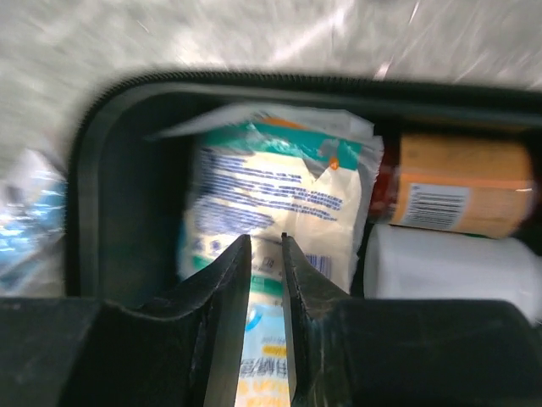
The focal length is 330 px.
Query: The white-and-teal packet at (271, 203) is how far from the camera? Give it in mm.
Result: 156 mm
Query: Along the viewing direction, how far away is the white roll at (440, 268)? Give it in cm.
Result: 13.9 cm
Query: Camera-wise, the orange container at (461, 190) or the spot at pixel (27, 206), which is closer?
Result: the orange container at (461, 190)
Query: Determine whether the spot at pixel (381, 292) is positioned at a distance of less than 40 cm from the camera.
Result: yes
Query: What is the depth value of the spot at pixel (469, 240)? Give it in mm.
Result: 144 mm
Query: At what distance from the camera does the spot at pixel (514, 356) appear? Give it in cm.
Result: 3.0 cm
